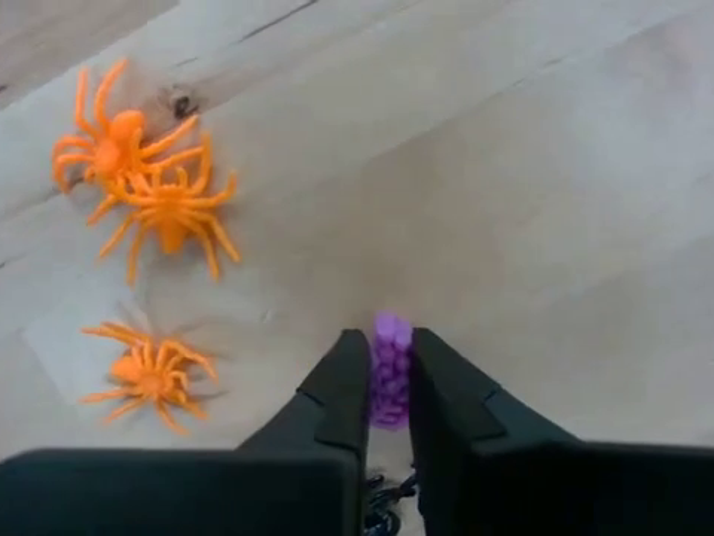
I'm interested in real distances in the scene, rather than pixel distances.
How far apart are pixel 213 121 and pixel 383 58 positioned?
0.035 m

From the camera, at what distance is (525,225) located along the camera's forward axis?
3.89 inches

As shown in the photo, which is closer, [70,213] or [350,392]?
[350,392]

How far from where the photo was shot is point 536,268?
0.101 m

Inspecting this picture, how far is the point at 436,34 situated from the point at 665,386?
3.50 inches

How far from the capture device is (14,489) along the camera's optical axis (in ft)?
0.109

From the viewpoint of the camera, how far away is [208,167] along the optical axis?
9.7 centimetres

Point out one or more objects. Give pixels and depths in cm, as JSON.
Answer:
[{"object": "small purple trinket", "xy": [391, 365], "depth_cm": 10.1}]

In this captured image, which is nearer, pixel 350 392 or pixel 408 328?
pixel 350 392

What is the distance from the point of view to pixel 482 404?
0.233ft

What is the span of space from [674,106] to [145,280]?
0.367 ft

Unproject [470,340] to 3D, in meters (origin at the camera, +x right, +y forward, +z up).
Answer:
(0.025, 0.106, -0.016)

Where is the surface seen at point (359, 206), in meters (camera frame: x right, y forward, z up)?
(0.000, 0.099, 0.013)

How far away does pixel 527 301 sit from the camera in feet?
0.338

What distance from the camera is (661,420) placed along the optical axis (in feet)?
0.359

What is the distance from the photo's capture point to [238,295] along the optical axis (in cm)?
10.4

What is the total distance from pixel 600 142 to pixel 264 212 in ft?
0.221
